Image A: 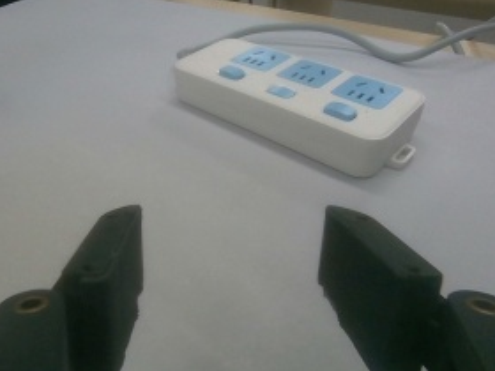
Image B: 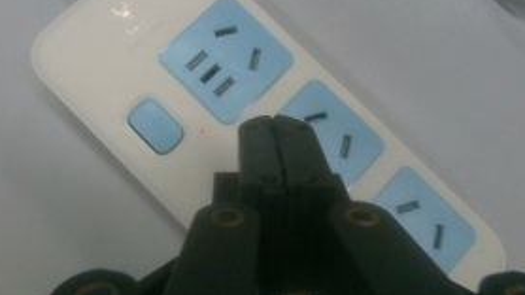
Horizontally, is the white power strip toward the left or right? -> left
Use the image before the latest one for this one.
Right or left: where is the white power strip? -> right
